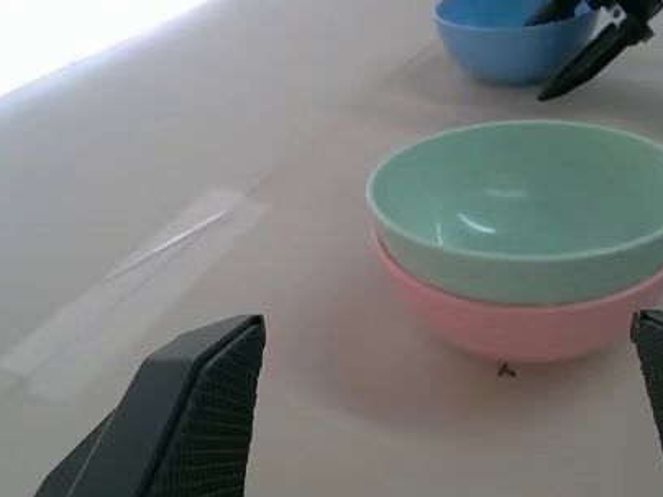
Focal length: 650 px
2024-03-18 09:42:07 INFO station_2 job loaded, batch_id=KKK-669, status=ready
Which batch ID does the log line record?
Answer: The log line records batch ID KKK-669.
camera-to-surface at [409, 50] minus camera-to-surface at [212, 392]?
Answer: The surface at [409, 50] is farther by 20.3 inches.
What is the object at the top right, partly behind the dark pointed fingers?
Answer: A blue bowl
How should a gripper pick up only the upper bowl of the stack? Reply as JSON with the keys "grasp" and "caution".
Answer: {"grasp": "Pinch the rim of the upper bowl and lift straight up", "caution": "Lift slowly in case the lower bowl sticks and comes up with it"}
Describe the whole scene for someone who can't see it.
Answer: A pale tabletop holds a green bowl nested in a pink one, with a blue bowl further back. Dark gripper fingers show at the bottom left and right edges, and another dark, pointed gripper reaches in at the top right. A strip of what looks like clear tape lies on the table to the left, and bright light comes from the top left corner.
